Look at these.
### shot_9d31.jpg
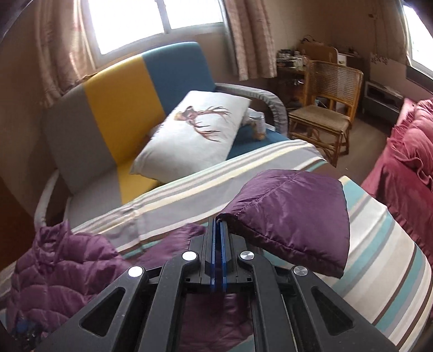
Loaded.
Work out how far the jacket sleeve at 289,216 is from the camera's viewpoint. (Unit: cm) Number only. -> 11.5
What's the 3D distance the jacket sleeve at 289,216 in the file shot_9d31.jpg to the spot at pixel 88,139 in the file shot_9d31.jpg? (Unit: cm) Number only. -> 101.3
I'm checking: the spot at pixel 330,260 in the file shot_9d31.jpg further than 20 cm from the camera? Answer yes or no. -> No.
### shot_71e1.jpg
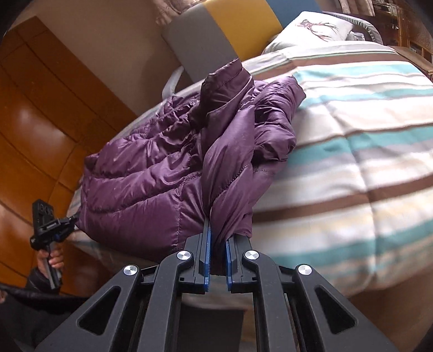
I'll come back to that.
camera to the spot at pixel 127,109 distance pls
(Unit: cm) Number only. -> 165.4
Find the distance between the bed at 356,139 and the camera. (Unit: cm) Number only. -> 15.9
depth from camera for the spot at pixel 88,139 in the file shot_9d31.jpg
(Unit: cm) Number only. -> 74.0
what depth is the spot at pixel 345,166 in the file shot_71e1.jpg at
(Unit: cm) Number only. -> 15.5
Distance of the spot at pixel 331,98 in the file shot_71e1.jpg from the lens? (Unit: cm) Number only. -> 21.0
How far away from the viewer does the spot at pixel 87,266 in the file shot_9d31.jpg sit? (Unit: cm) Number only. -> 16.8
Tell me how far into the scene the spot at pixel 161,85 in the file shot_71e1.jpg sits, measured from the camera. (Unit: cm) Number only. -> 146.7
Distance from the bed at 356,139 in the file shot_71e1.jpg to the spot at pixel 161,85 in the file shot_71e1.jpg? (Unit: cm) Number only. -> 171.6
